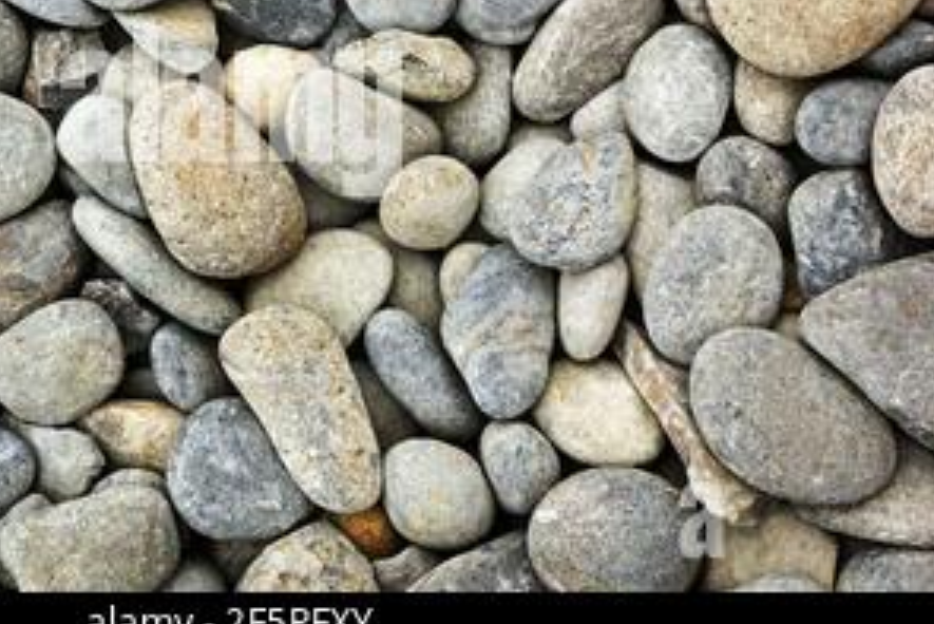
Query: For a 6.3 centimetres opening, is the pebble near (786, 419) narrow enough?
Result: Yes
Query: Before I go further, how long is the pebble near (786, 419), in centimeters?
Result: Around 5.9 centimetres
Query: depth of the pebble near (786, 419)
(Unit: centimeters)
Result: Around 69.6 centimetres
